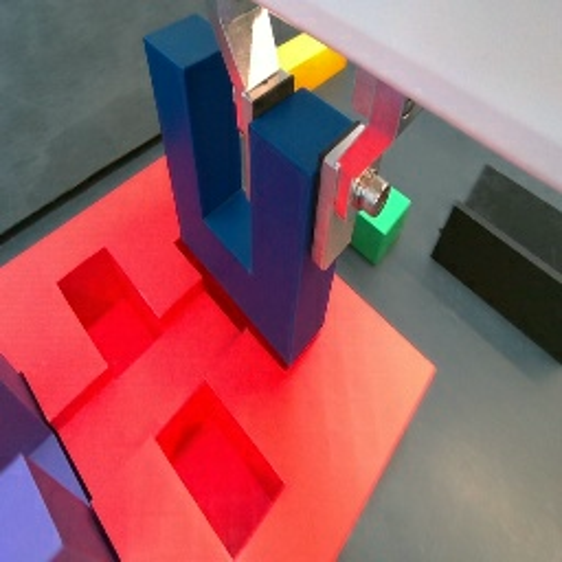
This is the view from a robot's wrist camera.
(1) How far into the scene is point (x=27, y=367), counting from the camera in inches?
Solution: 7.4 in
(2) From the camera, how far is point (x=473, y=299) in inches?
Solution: 11.6 in
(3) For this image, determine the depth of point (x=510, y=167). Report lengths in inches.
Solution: 15.2 in
